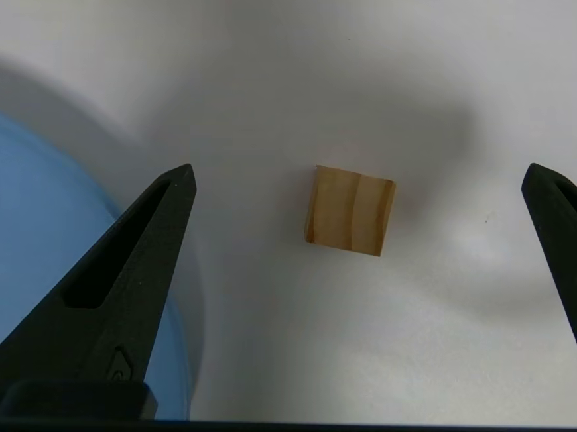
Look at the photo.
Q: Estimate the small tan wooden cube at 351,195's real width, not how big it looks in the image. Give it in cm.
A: 2.5
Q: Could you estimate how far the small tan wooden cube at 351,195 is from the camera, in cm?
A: 13.6
